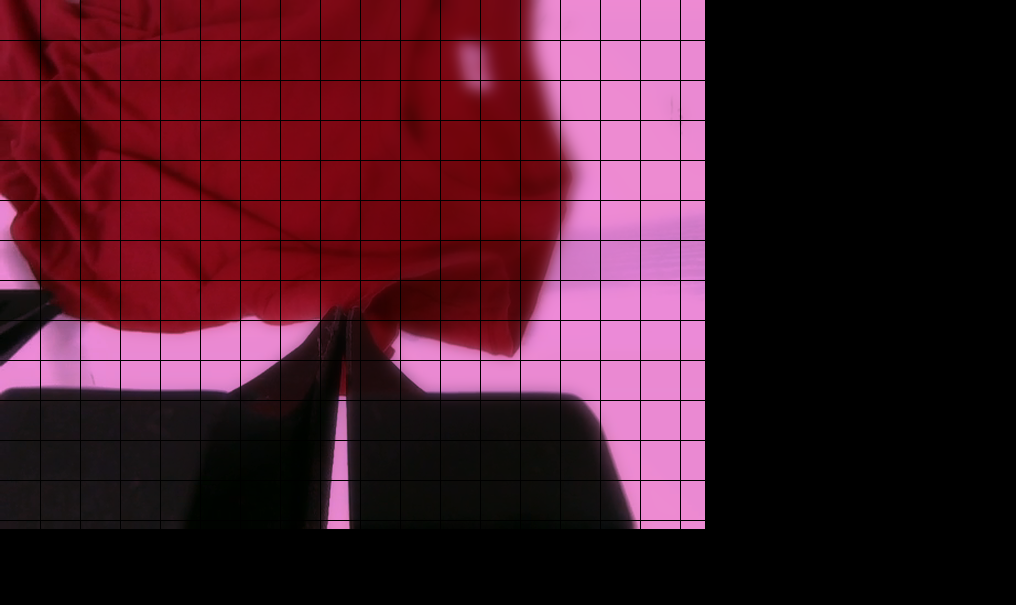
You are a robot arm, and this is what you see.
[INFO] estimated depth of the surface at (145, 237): 0.40 metres
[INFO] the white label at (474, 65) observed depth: 0.26 metres
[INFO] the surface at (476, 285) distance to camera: 0.28 metres
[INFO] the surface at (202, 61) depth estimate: 0.33 metres
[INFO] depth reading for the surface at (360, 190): 0.31 metres
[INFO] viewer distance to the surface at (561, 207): 0.25 metres
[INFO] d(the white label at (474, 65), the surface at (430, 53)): 0.03 metres
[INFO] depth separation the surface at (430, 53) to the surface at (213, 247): 0.10 metres
